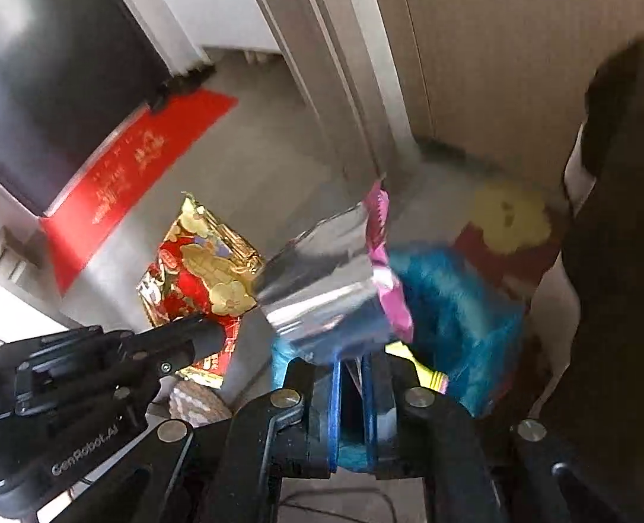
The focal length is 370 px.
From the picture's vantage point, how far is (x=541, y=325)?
39.6cm

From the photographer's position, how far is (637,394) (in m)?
0.103

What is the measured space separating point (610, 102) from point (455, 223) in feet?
1.591

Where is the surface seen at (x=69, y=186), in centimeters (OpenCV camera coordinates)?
(-127.3, -34.3, 148.5)

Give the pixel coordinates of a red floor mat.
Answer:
(131, 162)

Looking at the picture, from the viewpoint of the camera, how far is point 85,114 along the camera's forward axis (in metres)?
1.376

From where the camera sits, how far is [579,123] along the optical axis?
0.412 meters

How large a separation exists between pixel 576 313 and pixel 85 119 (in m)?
1.913

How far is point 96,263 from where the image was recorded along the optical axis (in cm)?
108.8

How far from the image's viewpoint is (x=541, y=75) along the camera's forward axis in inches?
15.73

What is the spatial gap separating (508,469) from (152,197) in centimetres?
128.2

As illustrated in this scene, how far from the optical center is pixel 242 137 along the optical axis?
3.674 ft

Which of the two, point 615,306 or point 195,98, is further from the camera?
point 195,98

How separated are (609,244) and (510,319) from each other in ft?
0.425

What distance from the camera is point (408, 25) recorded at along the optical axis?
0.496 metres

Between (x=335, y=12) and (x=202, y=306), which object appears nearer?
(x=202, y=306)

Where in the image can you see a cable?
(370, 513)

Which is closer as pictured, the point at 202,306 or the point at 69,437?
the point at 69,437

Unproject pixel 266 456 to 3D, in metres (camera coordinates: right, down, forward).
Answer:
(-0.011, 0.038, 0.064)
